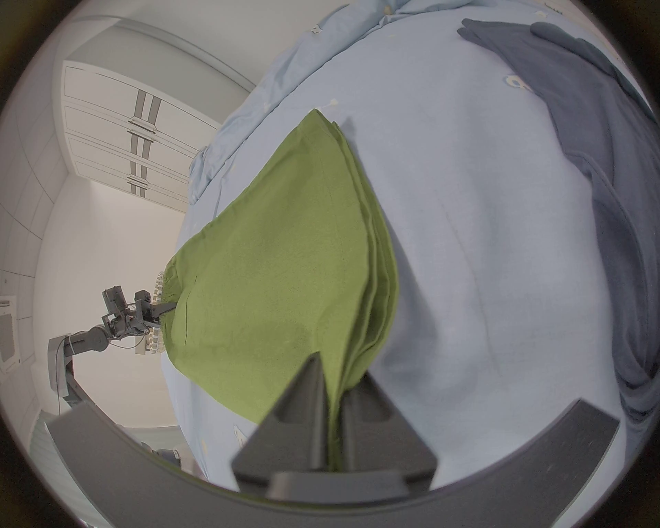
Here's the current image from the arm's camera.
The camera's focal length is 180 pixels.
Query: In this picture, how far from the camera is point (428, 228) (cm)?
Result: 8.4 centimetres
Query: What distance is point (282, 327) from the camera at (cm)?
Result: 12.4 centimetres
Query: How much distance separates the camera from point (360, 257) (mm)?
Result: 94 millimetres
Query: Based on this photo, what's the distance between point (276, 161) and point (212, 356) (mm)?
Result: 225 millimetres
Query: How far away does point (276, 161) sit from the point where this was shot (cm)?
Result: 16.2 centimetres
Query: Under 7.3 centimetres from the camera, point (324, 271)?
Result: No
